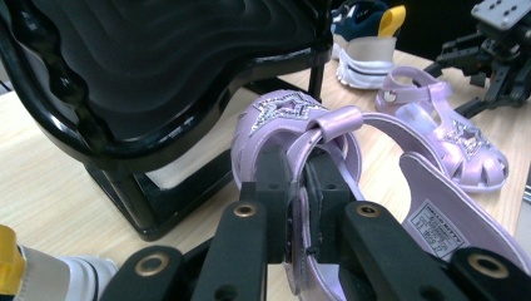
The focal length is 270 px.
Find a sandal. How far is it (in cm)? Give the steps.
Pixel: (475, 162)
Edge pixels: (388, 73), (504, 182)
Size in pixels = √((504 - 388)² + (182 - 73)²) = 159 px
Actual size ≈ 16.5 cm
Distance = focal length × actual size / size in pixels = 270 × 16.5 / 159 = 28.0 cm
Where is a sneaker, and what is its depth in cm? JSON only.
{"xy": [366, 28], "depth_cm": 36.3}
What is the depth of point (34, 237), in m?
0.237
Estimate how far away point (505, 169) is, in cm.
25.9
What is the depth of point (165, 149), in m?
0.176
